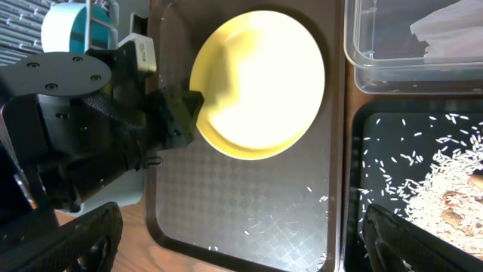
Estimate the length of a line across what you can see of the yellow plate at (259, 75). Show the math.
True span ≈ 16.8 cm
Edge pixels: (203, 95), (324, 73)
Span in pixels = √((324 − 203)² + (95 − 73)²) = 123 px
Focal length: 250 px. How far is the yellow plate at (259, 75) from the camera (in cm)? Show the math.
Distance from the camera = focal length × true span ÷ span in pixels = 250 × 16.8 ÷ 123 = 34.1 cm
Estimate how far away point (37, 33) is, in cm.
45.1
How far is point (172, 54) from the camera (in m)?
0.392
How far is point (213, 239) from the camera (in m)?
0.357
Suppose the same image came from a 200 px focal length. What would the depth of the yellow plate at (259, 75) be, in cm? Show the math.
Distance from the camera = focal length × true span ÷ span in pixels = 200 × 16.8 ÷ 123 = 27.3 cm
